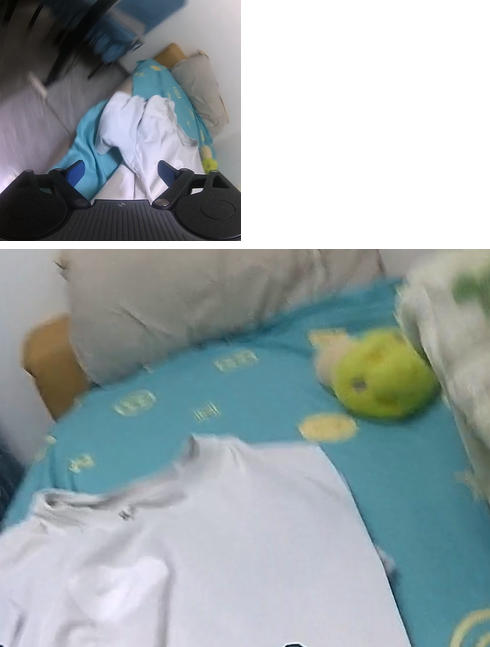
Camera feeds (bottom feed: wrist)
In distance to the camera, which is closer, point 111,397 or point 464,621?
point 464,621

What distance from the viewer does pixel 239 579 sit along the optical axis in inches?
16.56

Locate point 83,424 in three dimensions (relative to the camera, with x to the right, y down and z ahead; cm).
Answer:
(-30.2, -4.8, 95.5)

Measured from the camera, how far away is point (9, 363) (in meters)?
1.271

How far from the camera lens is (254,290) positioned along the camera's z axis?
41.52 inches

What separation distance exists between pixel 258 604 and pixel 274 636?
37 mm

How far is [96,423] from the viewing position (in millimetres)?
932

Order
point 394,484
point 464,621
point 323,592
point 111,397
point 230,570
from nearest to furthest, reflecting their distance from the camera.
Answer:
point 464,621 < point 323,592 < point 230,570 < point 394,484 < point 111,397

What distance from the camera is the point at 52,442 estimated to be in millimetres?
948

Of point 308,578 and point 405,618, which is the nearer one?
point 405,618

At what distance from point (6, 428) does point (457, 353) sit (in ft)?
4.215

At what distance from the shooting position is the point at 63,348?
1.147 metres

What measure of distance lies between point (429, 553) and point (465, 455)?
166 millimetres

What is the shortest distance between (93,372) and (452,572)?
925 millimetres

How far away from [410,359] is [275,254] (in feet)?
1.765

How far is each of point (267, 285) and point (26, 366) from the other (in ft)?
1.948

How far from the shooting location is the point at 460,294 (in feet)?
1.009

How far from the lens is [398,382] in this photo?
615 millimetres

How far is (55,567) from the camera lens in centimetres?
52.4

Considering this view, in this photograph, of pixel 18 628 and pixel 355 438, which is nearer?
pixel 18 628

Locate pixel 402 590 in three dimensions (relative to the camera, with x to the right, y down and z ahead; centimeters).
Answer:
(12.5, 10.5, 38.1)

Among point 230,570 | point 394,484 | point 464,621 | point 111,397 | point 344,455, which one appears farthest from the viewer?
point 111,397

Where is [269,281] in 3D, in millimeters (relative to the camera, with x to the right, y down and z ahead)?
(60, -346, 1052)
